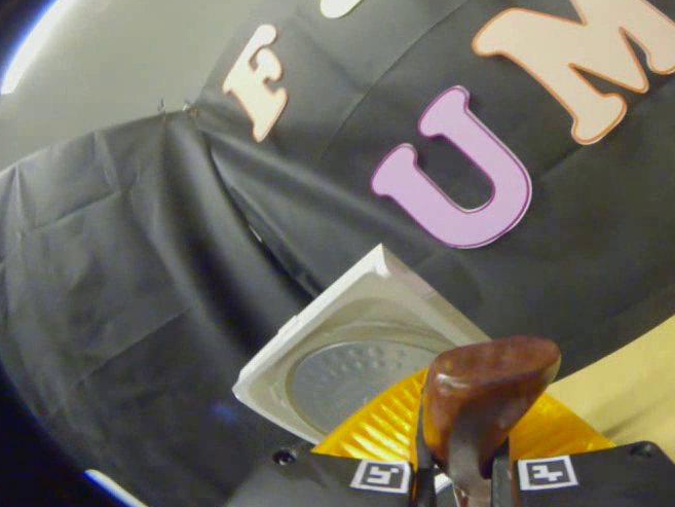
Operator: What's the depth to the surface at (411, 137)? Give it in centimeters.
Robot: ~58.4 cm
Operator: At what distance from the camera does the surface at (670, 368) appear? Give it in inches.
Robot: ~10.2 in
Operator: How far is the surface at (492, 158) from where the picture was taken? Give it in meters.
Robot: ~0.501 m
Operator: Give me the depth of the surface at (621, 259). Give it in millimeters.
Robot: ~417 mm
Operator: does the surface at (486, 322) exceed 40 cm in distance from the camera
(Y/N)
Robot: Y
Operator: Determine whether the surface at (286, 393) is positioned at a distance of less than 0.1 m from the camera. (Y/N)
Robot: N
